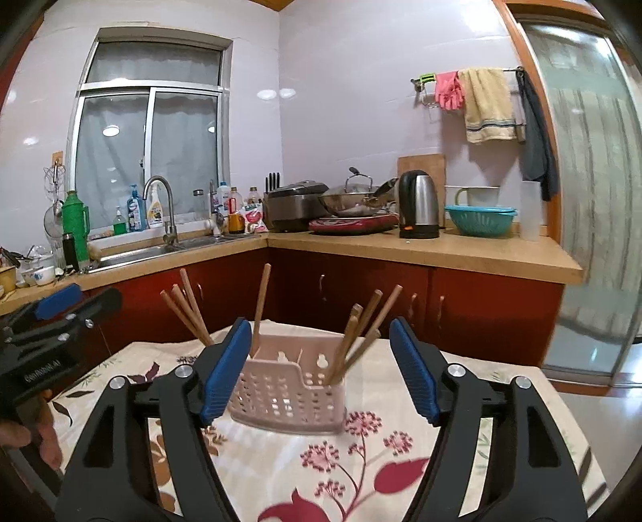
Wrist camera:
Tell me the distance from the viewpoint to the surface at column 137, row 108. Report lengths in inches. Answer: It's about 41.8 in away.
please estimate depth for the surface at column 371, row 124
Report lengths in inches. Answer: Around 48.4 in.
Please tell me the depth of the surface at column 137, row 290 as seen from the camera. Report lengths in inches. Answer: The surface at column 137, row 290 sits about 27.1 in away.
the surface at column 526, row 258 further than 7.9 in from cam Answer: Yes
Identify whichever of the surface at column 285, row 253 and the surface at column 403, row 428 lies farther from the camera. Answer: The surface at column 285, row 253 sits farther back.
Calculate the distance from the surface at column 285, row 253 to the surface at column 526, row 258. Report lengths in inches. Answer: I'd say 34.2 in.
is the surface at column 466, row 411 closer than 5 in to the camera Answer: Yes
